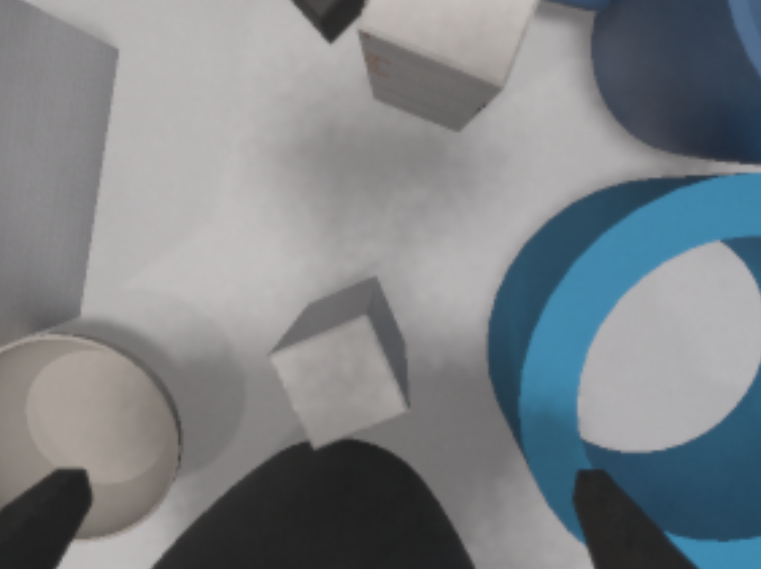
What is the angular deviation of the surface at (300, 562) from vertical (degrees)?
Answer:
2°
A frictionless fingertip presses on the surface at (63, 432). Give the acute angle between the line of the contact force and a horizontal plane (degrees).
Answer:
90°
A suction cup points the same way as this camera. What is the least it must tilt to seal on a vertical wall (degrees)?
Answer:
80°
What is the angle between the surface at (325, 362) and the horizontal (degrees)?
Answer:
0°
